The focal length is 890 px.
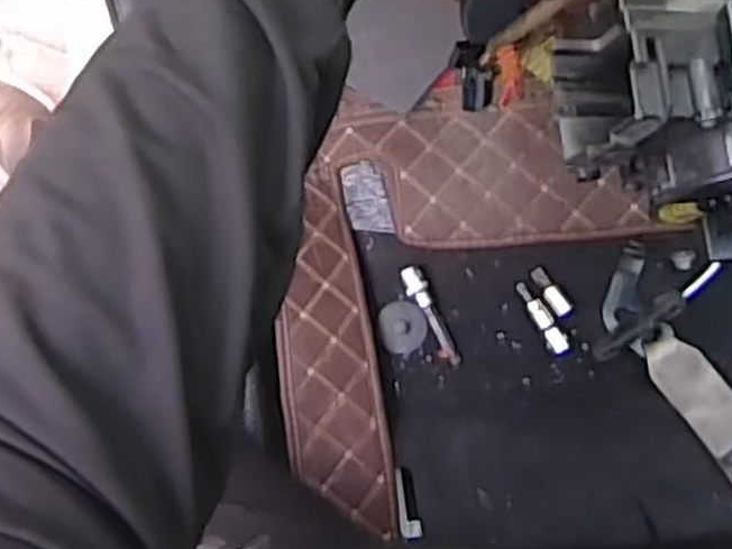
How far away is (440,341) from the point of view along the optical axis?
2.676 feet

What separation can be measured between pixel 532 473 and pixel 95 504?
0.53m

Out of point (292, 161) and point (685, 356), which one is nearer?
point (292, 161)

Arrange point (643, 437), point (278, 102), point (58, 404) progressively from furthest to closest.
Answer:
point (643, 437) → point (278, 102) → point (58, 404)

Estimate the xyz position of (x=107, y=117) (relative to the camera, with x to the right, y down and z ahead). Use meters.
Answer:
(-0.091, -0.055, 0.310)

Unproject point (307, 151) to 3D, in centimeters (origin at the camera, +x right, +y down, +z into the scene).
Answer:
(-2.2, -4.7, 33.6)

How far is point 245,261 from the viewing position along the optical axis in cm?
32.6

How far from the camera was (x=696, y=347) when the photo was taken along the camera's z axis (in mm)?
770

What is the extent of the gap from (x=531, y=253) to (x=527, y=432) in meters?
0.16

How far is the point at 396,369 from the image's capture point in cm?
82.4

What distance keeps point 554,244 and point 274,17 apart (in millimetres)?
532

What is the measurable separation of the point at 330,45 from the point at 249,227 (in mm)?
77

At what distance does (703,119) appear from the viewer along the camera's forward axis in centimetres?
30.1

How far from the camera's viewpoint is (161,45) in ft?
1.04

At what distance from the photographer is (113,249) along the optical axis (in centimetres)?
30.7

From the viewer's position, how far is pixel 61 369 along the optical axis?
0.970 feet

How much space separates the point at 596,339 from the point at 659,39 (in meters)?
0.52

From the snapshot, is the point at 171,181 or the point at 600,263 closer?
the point at 171,181

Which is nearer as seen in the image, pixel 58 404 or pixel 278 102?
pixel 58 404

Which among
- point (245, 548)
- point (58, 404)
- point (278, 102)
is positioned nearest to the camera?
point (58, 404)

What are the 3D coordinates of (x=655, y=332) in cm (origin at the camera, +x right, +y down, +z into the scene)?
(25.0, 5.1, 77.7)

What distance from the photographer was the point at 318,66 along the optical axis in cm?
33.9
